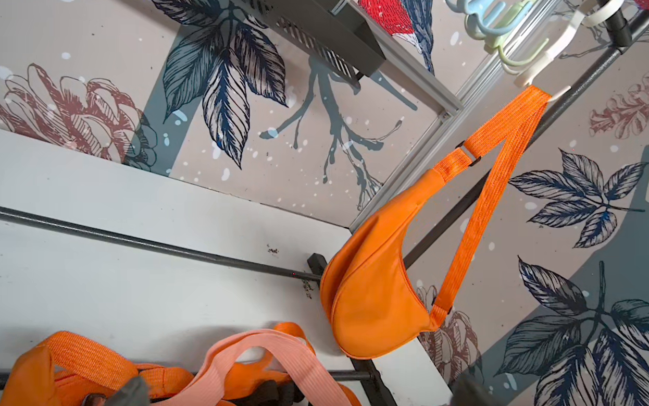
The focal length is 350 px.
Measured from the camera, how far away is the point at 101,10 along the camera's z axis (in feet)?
1.569

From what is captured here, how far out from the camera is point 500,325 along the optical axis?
74.7cm

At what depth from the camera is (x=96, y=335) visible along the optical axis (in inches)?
14.22

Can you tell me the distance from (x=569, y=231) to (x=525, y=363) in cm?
24.5

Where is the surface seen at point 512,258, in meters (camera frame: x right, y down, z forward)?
(0.378, 0.104, 0.750)

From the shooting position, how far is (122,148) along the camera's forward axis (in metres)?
0.610

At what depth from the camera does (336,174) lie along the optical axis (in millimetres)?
912

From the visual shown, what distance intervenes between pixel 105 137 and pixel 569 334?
0.879 m

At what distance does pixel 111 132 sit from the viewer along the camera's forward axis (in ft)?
1.912

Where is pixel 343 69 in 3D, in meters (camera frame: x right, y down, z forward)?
(0.027, -0.192, 0.533)

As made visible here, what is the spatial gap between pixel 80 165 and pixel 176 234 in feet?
0.587

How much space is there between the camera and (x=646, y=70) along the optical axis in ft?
2.149

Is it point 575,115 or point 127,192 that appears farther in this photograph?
point 575,115

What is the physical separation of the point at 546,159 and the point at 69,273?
83.3 cm

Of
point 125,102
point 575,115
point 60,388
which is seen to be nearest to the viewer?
point 60,388

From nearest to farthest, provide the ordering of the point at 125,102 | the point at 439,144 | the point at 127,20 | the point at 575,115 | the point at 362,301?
the point at 362,301
the point at 127,20
the point at 125,102
the point at 575,115
the point at 439,144

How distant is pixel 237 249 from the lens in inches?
24.55

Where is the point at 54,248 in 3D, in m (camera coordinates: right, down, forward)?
(-0.324, 0.051, 0.397)

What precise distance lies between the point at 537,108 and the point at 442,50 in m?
0.432

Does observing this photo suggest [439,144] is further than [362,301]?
Yes

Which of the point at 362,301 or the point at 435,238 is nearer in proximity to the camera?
the point at 362,301

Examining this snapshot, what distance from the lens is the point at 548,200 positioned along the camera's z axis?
0.722 meters

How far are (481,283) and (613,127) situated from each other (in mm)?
361
